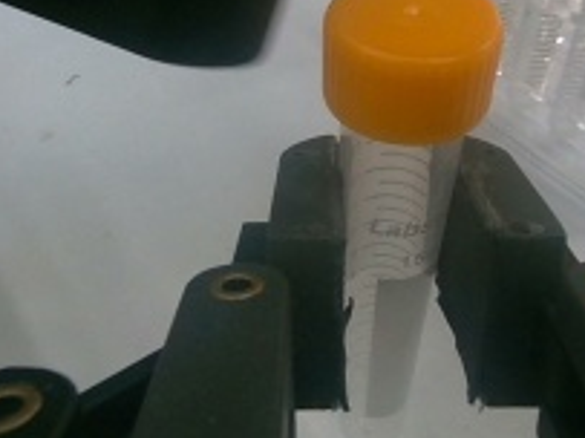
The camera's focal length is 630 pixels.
how far away is pixel (x=381, y=214) from the camera in this shot
Round it.
8 centimeters, roughly.
Given 3 centimeters, is pixel (x=528, y=243) nearer the camera than that? Reply YES or NO.
NO
Given 10 centimeters, is pixel (x=197, y=162) nearer the camera than that? Reply YES or NO.
NO
More than 14 centimeters between the camera and pixel (x=87, y=73)? Reply YES or NO.
YES
What is the depth value of pixel (x=278, y=87)? Round it.
Around 30 centimeters.
i need the depth for pixel (x=321, y=350)
Round it.
Maybe 8 centimeters.
i need the depth for pixel (x=329, y=295)
Round it.
7 centimeters, roughly.
Let me check the distance from pixel (x=278, y=87) to pixel (x=381, y=214). Round it.
The distance is about 24 centimeters.
